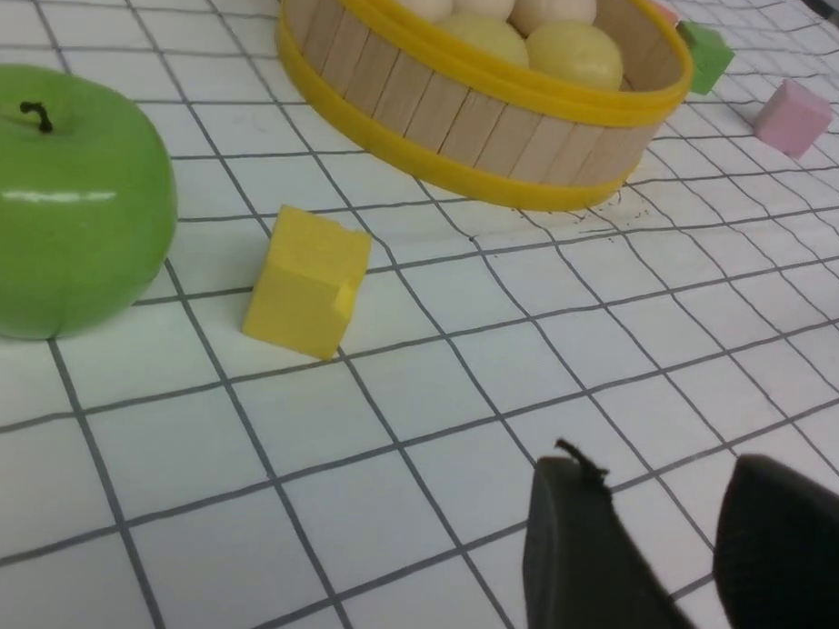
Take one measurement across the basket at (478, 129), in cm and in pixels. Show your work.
Actual size: about 19.0 cm
Edge pixels: (299, 91), (686, 91)
Size in pixels = 686 - 299 = 387 px
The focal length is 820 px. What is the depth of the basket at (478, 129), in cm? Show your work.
Depth = focal length * actual size / size in pixels = 820 * 19.0 / 387 = 40.3 cm
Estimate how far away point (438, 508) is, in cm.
26.0
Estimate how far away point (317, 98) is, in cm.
39.9
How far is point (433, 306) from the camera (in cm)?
32.7
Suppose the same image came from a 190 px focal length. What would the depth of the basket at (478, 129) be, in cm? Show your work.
Depth = focal length * actual size / size in pixels = 190 * 19.0 / 387 = 9.3 cm
